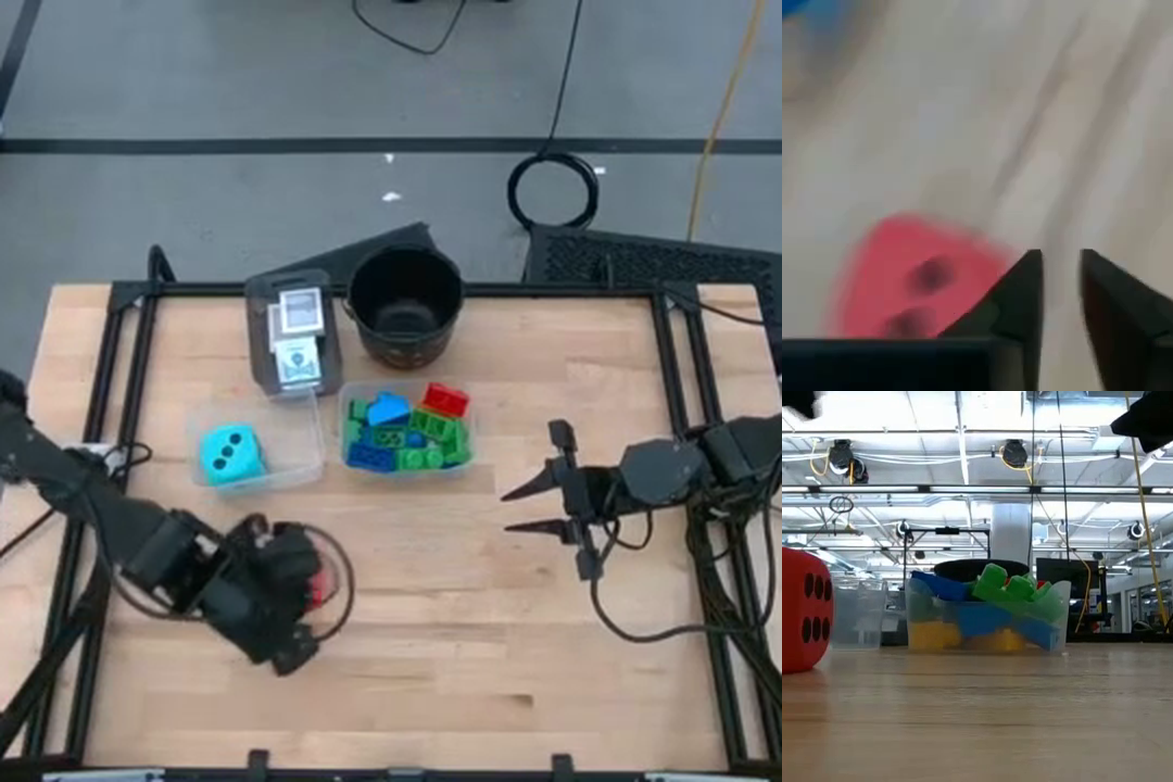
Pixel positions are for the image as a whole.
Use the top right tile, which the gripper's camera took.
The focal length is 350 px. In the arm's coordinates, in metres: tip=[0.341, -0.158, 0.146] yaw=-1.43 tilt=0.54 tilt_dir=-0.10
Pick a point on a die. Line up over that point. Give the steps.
Die: pixel (910, 288)
Spot straight below the gripper: (1012, 261)
Offset right in the picture ≈ -0.071 m
Offset up in the picture ≈ -0.018 m
Picture right, in the arm's axes = (cos(yaw), sin(yaw)) = (cos(-1.43), sin(-1.43)) = (0.140, -0.990)
Picture up, in the arm's axes = (-sin(yaw), cos(yaw)) = (0.990, 0.140)
Move = offset right * picture right + offset up * picture up = -0.071 * (0.140, -0.990) + (-0.018) * (0.990, 0.140) = (-0.028, 0.068) m
Target = tip + move = (0.341, -0.158) + (-0.028, 0.068) = (0.313, -0.090) m
Distance to move = sqrt((-0.028)^2 + 0.068^2) = 0.074 m
Lined up to begin with (within 0.02 m)? 0.074 >= 0.02, so no
